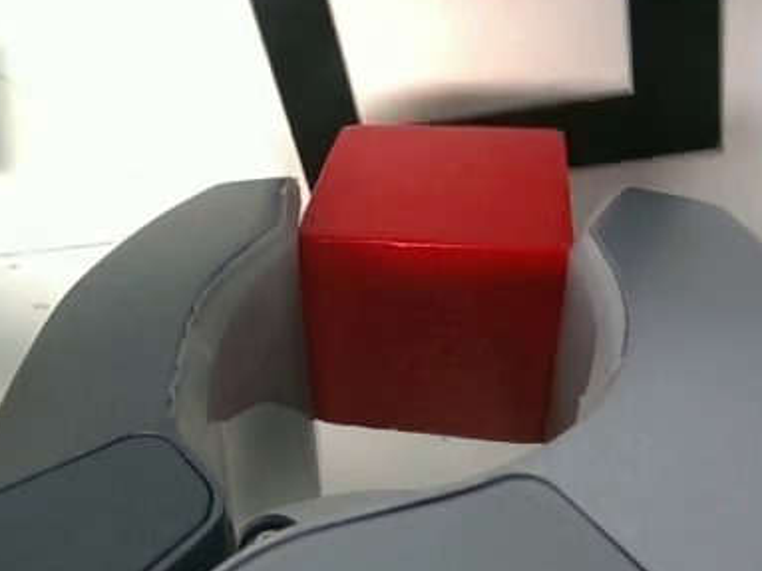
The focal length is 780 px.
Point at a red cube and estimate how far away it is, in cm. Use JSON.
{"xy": [450, 347], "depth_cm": 11.6}
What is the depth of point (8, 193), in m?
0.229
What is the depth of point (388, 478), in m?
0.265
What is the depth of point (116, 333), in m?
0.088
